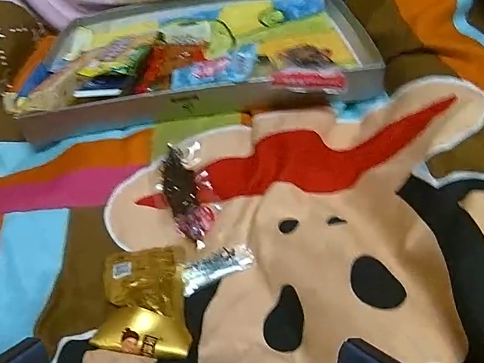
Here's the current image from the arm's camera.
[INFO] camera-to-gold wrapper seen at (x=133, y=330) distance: 278 mm
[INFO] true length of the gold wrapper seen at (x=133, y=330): 60 mm
